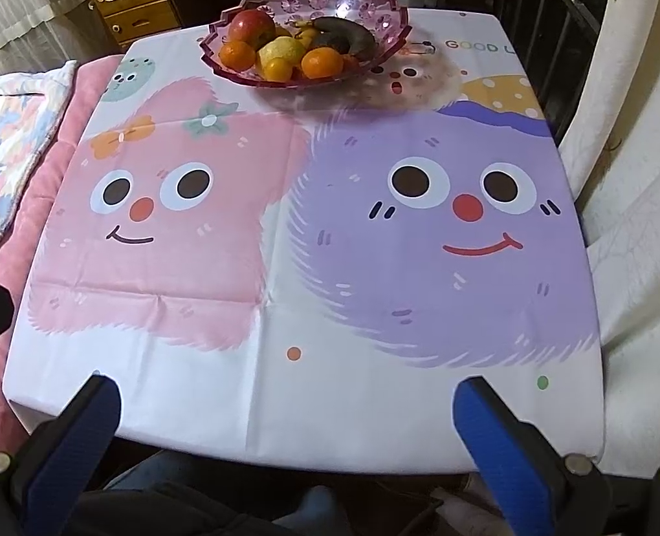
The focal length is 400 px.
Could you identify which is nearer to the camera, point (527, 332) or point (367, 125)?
point (527, 332)

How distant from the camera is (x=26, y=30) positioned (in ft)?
3.46

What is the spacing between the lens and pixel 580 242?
35.7 centimetres

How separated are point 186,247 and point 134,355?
12.5cm

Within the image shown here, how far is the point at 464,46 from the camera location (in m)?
0.49

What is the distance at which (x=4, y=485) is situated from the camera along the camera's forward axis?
2.13 inches

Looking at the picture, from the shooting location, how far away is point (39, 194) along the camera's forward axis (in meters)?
0.63

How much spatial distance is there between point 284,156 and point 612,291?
37.2cm

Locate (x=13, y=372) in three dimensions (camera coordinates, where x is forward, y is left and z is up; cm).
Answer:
(35.1, 37.5, -13.0)

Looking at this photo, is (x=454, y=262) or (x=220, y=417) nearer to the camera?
(x=220, y=417)

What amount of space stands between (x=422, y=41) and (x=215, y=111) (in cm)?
31.8

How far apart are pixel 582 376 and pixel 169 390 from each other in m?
0.39

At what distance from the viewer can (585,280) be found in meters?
0.34

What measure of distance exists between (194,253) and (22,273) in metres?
0.46

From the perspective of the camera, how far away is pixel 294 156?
43.0 centimetres

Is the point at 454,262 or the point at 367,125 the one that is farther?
the point at 367,125

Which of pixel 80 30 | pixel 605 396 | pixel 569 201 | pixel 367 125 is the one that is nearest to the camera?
pixel 605 396

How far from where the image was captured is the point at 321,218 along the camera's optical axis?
39.3 centimetres

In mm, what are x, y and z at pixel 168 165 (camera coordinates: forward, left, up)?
(445, 196, 126)

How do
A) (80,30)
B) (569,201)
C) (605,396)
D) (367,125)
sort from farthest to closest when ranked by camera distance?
(80,30)
(367,125)
(569,201)
(605,396)

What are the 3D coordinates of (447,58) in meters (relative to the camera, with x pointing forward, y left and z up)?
(0.483, -0.171, 0.290)

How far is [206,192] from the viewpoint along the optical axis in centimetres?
42.2

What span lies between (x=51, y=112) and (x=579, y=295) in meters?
1.03
